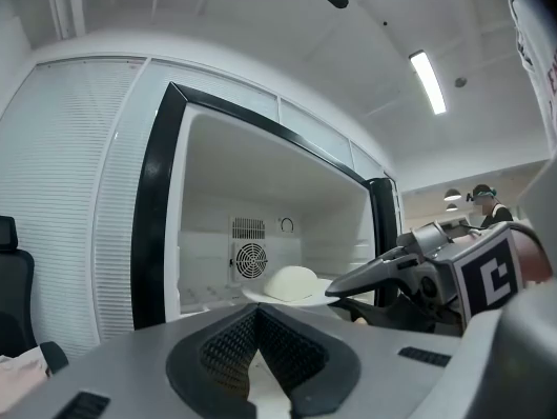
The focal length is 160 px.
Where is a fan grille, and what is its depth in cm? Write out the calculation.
Location: (249, 260)
Endpoints: (251, 242), (251, 278)
Span in the image = 278 - 242 = 36 px
True span ~ 8.1 cm
Distance = focal length * true span / span in the image = 160 * 8.1 / 36 = 36.0 cm
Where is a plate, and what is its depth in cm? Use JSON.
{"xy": [318, 295], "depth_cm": 17.4}
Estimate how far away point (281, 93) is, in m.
1.162
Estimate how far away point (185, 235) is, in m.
0.285
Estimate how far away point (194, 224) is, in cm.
29.6
